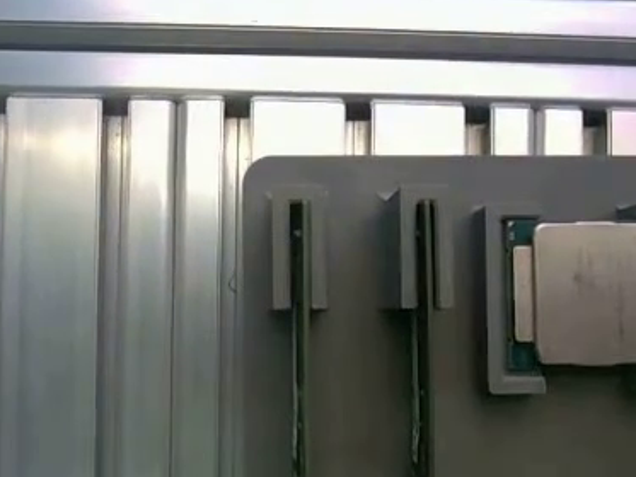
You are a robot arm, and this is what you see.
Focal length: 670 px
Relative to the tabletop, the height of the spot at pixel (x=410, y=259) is three centimetres.
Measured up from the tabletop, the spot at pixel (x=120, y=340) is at zero centimetres.
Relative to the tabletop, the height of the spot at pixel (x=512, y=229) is two centimetres.
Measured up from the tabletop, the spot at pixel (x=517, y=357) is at two centimetres.
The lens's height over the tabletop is twenty-two centimetres.
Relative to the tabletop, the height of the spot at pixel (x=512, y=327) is two centimetres.
